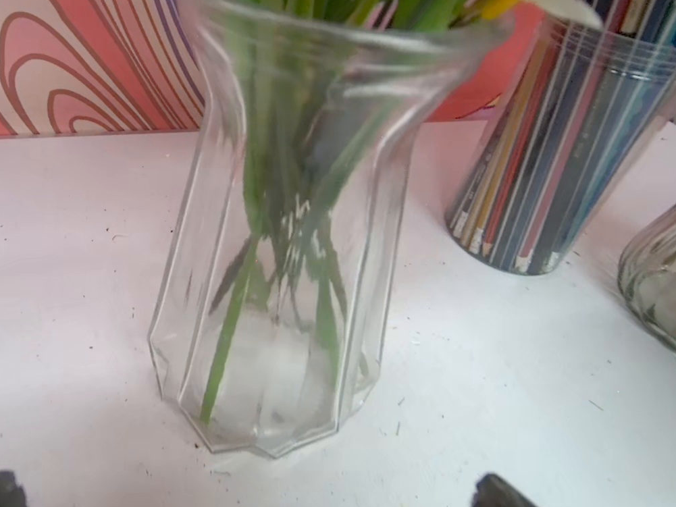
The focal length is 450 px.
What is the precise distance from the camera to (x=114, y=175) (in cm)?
32.1

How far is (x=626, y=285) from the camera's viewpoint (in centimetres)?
35.6

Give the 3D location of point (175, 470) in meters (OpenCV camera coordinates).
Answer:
(-0.074, 0.091, 0.194)

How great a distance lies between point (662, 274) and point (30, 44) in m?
0.476

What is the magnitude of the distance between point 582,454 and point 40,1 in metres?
0.446

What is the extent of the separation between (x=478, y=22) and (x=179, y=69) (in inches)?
13.55

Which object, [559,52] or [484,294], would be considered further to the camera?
[484,294]

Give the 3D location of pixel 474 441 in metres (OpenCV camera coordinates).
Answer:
(0.064, 0.088, 0.250)

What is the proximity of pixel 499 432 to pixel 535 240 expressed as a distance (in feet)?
0.439

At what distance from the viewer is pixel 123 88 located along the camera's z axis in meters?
0.372

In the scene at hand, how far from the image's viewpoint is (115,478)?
18.3cm

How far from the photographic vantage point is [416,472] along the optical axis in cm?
22.9

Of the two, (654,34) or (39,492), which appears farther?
(654,34)

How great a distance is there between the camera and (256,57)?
4.02 inches

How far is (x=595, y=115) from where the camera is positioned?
0.288 metres

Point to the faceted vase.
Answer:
[275,266]

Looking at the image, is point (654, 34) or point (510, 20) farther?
point (654, 34)

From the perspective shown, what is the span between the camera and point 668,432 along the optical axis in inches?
11.39
